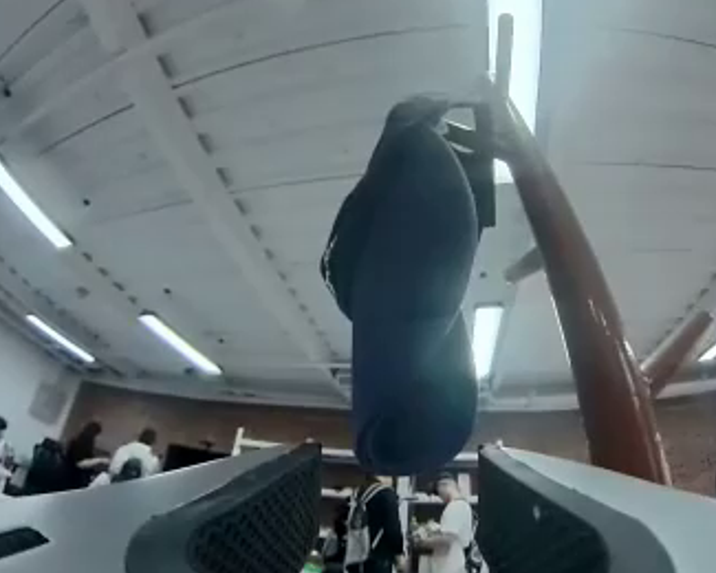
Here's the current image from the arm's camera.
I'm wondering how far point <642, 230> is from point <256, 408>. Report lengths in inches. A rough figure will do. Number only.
175
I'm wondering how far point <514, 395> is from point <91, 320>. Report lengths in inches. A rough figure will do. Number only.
205
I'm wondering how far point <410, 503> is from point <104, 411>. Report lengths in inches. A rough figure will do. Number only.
192
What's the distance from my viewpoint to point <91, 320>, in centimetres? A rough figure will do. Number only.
367
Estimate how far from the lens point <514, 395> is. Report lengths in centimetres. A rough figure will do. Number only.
335
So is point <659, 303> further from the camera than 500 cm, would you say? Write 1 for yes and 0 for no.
0
